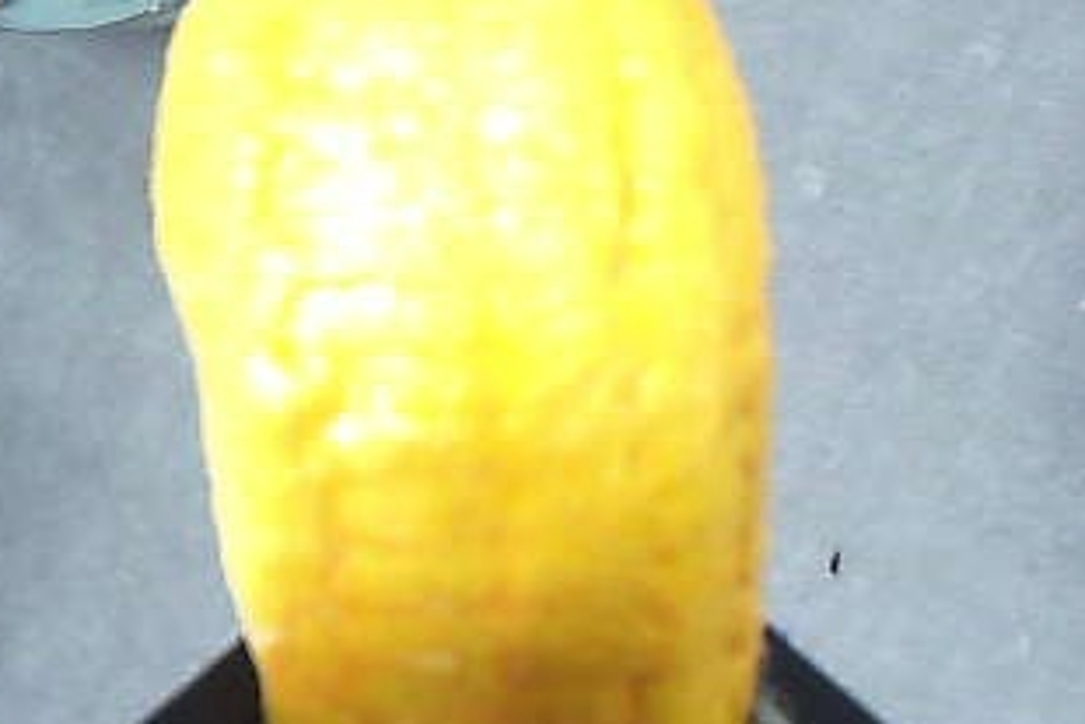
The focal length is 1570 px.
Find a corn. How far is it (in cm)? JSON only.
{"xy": [474, 571], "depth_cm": 9.7}
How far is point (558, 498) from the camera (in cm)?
9.7
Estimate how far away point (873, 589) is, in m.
0.389
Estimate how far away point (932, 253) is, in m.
0.398
